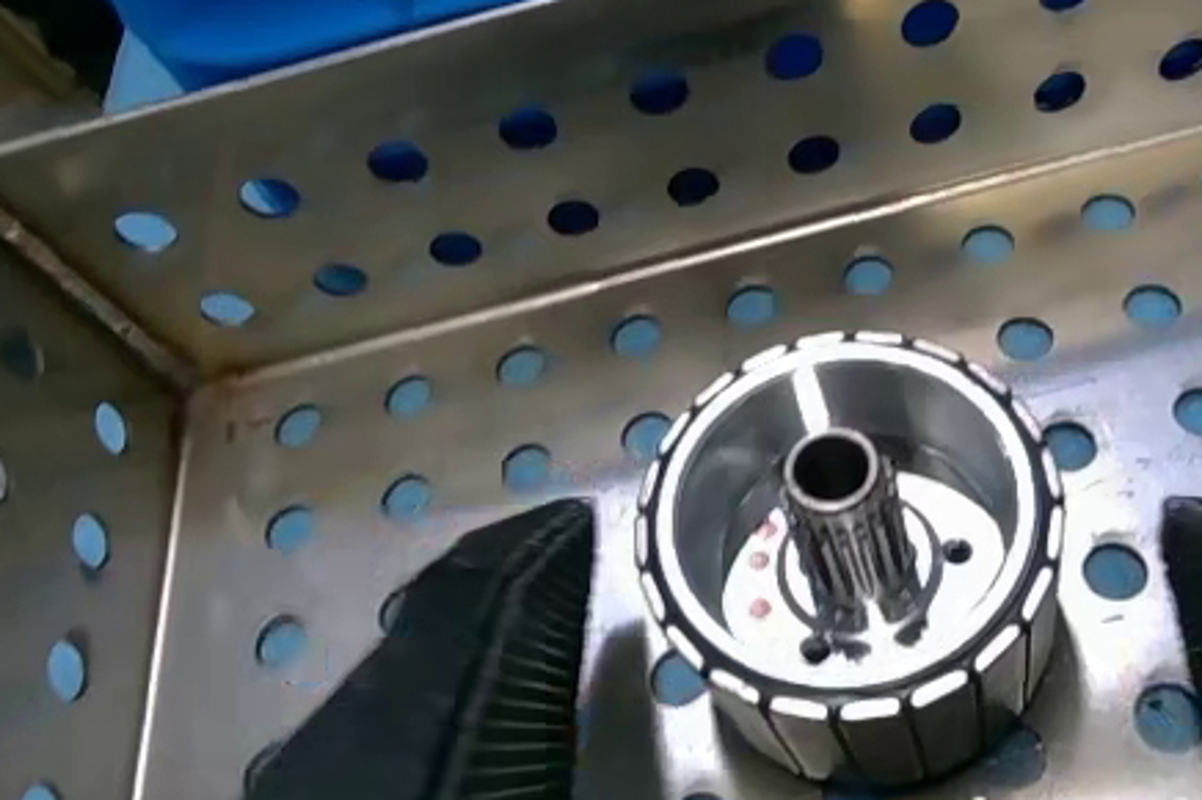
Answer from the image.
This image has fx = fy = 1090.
What's the actual width across the roller? Tell me briefly. -> Something like 3.3 centimetres.
